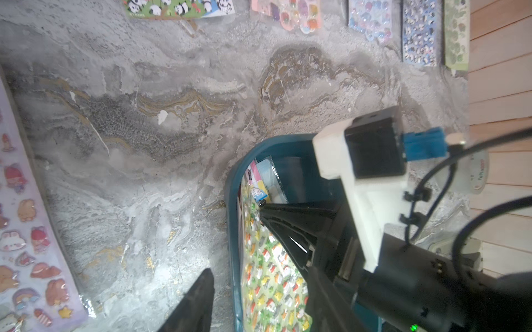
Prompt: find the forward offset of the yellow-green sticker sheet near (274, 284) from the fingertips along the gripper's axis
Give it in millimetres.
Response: 70 mm

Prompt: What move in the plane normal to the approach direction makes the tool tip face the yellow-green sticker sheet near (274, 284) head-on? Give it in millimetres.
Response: 15 mm to the right, 113 mm down

